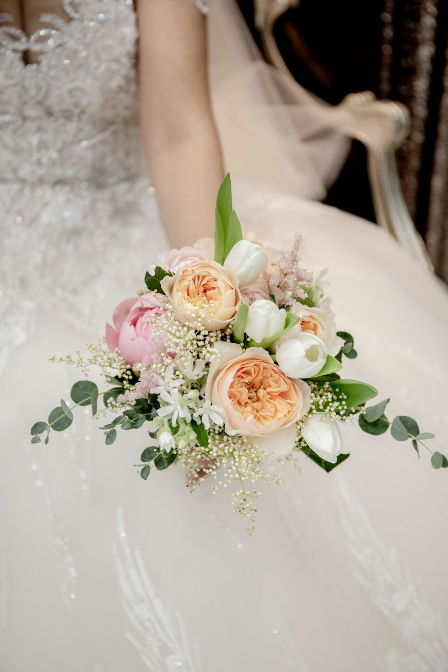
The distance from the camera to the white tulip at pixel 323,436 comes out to 67.8 centimetres.
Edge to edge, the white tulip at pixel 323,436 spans 3.4 centimetres.
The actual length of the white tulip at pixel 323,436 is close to 5.0 centimetres.
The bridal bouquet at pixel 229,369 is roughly 38.7 centimetres across.
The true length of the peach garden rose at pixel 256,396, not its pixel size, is 11.6 centimetres.
